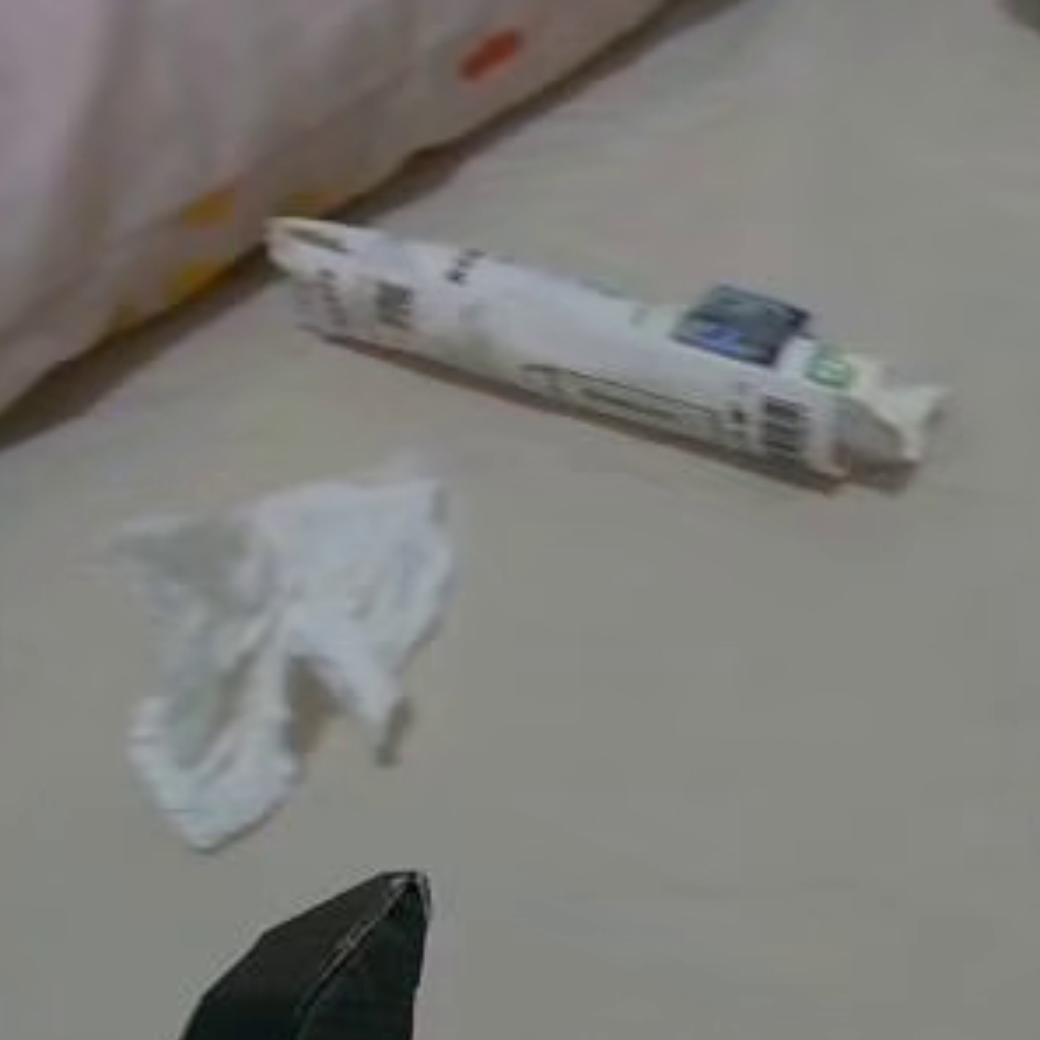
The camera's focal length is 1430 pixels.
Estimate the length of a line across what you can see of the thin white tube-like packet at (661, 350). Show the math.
True size ≈ 14.7 cm
Edge pixels: (270, 241), (928, 425)
Size in the image = sqrt((928 - 270)^2 + (425 - 241)^2) = 683 px
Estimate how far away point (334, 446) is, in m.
0.29
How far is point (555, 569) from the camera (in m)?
0.27
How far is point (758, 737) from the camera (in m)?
0.25
